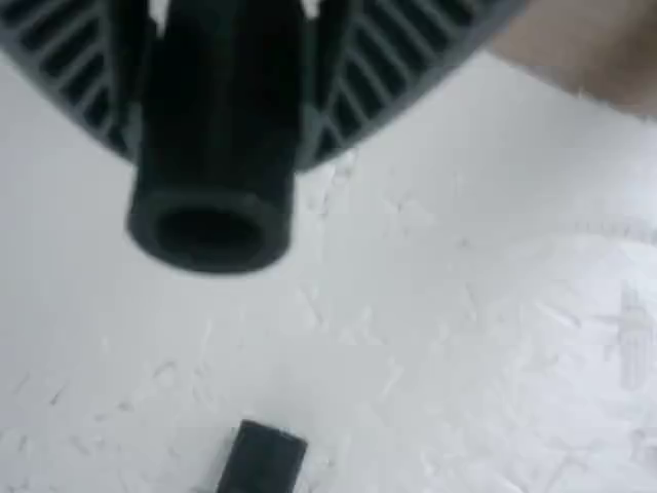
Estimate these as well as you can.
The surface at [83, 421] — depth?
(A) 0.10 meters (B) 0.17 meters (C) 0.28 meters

C

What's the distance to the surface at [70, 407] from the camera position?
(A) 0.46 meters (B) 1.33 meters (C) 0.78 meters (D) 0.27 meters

D

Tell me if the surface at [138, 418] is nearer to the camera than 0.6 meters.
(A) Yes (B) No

A

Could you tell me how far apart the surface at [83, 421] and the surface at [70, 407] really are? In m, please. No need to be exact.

0.01 meters

